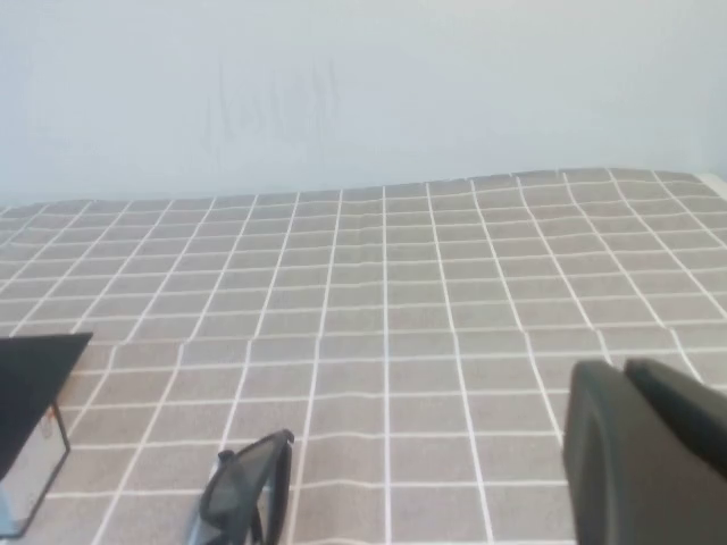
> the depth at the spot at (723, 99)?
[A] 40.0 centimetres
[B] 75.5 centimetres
[B]
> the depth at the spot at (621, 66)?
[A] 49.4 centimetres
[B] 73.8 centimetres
[B]
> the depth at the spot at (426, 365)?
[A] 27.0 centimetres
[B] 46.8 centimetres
[B]
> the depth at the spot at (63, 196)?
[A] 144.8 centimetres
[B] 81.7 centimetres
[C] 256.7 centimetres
[B]
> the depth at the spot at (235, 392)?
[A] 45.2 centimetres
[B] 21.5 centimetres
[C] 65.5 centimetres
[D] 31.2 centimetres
[A]
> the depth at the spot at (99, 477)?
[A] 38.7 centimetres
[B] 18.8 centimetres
[A]
